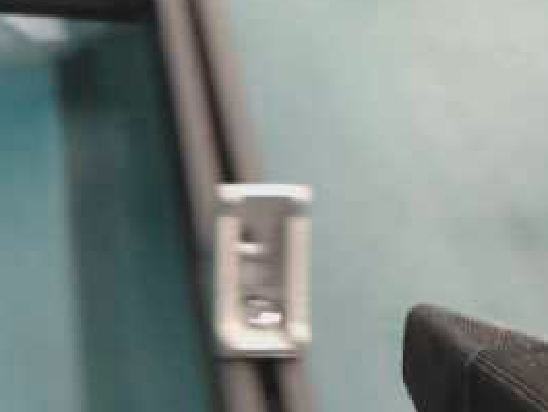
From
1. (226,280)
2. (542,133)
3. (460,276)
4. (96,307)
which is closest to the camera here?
(226,280)

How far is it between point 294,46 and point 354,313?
132 millimetres

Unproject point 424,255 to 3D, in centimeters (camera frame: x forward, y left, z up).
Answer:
(38.7, -4.4, -1.5)

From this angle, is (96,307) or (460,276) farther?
(460,276)

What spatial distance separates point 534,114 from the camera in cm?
45.5

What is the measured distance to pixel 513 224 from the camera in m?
0.406

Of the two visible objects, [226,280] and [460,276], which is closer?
[226,280]

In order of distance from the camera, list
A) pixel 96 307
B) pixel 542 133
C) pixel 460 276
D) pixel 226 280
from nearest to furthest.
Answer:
pixel 226 280 → pixel 96 307 → pixel 460 276 → pixel 542 133

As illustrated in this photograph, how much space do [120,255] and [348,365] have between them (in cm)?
6.9

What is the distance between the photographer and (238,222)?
0.972 feet

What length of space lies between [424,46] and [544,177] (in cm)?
7.5

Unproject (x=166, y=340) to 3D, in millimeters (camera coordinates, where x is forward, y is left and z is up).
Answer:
(338, 28, -35)

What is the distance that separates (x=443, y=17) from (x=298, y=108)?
91 millimetres

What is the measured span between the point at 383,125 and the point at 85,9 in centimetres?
10.3

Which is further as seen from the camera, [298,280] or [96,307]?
[96,307]

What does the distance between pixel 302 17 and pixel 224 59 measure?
0.328ft

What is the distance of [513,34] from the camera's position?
1.622 ft

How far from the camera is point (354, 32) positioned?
1.562 feet

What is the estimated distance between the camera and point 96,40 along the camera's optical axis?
0.439 metres

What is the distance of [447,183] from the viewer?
1.365 feet

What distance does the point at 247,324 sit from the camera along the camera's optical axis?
0.963 ft

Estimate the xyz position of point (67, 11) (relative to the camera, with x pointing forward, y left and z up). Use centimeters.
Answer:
(42.2, 6.6, 6.3)

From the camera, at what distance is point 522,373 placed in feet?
0.424
